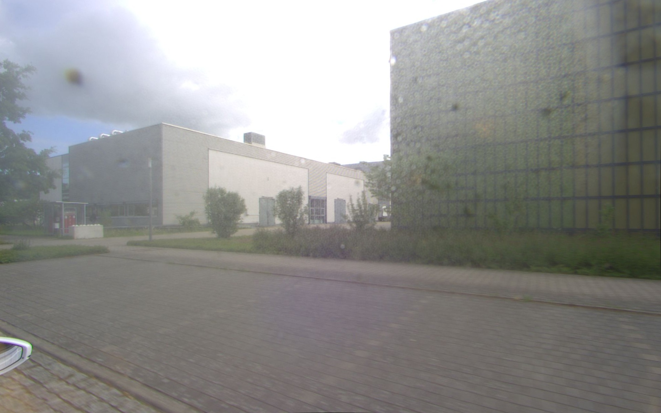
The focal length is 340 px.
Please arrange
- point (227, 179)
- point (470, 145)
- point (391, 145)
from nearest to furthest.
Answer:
point (470, 145), point (391, 145), point (227, 179)

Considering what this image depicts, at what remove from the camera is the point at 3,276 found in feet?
26.3

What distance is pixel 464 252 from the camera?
29.1ft

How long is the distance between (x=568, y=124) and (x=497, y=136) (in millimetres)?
2536

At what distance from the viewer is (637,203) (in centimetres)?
1227

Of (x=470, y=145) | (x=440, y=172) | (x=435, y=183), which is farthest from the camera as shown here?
(x=470, y=145)

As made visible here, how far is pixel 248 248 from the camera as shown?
41.2 ft

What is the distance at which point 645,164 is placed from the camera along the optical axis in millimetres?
12142

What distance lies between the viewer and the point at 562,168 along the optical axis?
13.4 meters

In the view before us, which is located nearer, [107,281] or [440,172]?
[107,281]

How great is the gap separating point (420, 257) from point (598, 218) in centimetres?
825

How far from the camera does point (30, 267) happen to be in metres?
9.38

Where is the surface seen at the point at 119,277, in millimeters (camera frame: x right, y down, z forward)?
(-4893, 1454, 7829)

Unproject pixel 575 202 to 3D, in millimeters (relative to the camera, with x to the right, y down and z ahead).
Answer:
(9546, -386, 13212)

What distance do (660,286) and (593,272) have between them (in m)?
1.12

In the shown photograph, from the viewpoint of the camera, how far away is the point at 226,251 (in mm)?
12707

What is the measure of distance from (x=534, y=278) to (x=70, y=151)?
44801 millimetres

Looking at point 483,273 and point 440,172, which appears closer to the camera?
point 483,273

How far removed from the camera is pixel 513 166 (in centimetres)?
1436

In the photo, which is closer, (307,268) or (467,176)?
(307,268)

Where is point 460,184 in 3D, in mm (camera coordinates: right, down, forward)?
(5939, -1262, 15471)

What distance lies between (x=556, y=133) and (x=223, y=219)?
16.0m

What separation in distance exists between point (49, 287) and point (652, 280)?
39.6 feet
